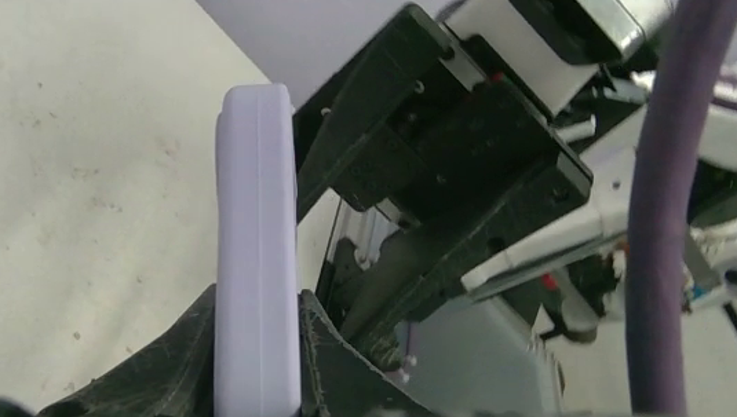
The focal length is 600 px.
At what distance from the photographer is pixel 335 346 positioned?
101mm

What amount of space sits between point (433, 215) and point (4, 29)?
40.7cm

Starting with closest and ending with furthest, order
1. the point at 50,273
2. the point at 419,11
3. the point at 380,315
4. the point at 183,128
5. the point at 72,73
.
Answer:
the point at 419,11
the point at 380,315
the point at 50,273
the point at 72,73
the point at 183,128

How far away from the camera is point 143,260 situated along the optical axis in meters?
0.47

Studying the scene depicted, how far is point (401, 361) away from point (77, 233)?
1.331 ft

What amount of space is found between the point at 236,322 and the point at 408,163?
0.20 meters

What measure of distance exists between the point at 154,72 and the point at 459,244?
18.24 inches

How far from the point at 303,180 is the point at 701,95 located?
164 millimetres

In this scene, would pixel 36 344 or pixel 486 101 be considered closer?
pixel 486 101

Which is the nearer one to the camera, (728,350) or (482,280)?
(482,280)

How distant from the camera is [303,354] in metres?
0.10

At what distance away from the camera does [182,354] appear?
9.3cm

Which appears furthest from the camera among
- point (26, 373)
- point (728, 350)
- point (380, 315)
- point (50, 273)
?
point (728, 350)

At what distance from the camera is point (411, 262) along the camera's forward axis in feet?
0.87

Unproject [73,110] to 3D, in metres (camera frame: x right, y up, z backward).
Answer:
(-0.254, 0.085, -0.488)

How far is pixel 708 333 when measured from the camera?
9.330ft

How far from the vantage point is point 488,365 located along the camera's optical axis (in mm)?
885

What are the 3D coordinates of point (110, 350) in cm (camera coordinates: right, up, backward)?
(-18.7, -10.3, -40.9)

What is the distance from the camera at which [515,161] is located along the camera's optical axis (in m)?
0.26

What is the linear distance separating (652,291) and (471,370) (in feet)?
2.53

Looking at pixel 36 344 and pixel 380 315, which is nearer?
pixel 380 315

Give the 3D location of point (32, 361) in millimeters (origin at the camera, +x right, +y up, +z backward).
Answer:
(-218, -99, -358)

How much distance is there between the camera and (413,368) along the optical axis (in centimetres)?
71.2
